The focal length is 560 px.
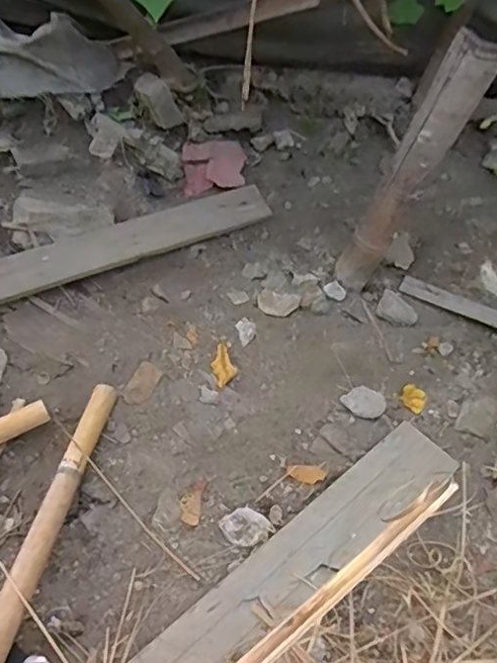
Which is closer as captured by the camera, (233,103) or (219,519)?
(219,519)

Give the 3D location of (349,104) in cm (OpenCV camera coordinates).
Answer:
(20.8, -47.6, 125.9)

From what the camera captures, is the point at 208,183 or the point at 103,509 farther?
the point at 208,183

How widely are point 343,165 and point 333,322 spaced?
377 millimetres

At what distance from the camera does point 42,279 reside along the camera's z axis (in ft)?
3.291

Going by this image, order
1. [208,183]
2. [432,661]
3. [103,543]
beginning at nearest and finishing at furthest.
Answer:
[432,661] → [103,543] → [208,183]

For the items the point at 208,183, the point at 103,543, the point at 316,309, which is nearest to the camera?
the point at 103,543

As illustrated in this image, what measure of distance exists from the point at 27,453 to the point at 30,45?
31.21 inches

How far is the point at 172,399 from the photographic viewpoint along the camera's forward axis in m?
0.927

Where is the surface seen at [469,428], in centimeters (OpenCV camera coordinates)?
(35.6, 16.0, 94.4)

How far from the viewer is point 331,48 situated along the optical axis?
1175mm

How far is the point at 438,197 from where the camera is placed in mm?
1217

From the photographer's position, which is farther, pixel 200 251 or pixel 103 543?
pixel 200 251

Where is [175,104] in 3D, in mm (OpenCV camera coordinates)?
(-154, -463, 1188)

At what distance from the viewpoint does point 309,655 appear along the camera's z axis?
705mm

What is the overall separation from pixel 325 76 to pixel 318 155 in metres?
0.173

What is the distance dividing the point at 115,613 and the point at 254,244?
698 millimetres

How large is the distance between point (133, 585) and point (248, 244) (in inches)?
25.68

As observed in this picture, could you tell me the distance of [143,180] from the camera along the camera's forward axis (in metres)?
1.169

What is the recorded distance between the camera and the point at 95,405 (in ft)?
2.866

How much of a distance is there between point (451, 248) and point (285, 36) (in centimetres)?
51.6

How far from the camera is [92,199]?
1.106 metres

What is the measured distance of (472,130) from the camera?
1267 millimetres
